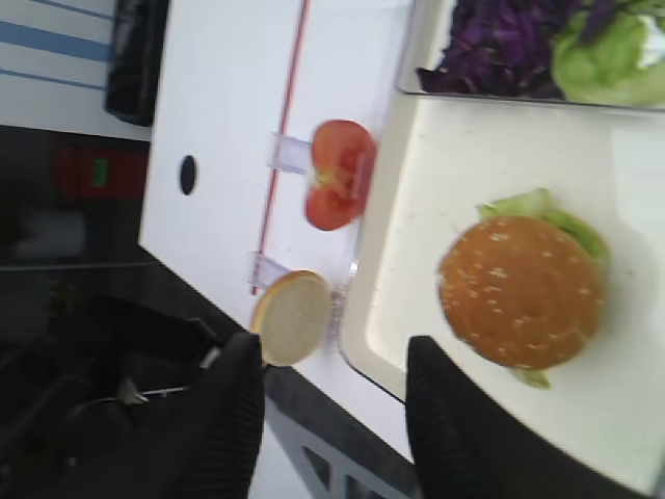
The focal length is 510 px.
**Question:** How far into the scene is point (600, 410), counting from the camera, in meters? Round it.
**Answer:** 0.31

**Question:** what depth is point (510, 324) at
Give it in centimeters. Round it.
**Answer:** 27

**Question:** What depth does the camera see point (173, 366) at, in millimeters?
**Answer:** 1785

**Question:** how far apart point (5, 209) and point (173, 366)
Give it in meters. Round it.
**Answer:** 1.99

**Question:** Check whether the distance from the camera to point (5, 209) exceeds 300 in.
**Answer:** no

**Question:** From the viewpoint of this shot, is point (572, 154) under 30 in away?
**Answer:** yes

